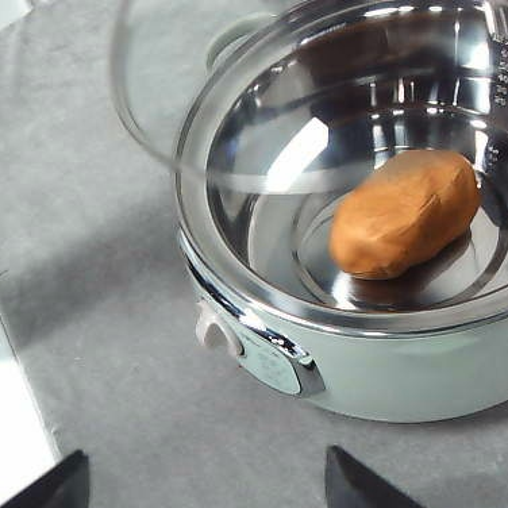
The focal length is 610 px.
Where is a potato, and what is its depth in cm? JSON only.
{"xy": [416, 203], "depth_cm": 33.2}
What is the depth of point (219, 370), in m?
0.433
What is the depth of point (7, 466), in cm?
44.6
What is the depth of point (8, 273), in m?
0.532
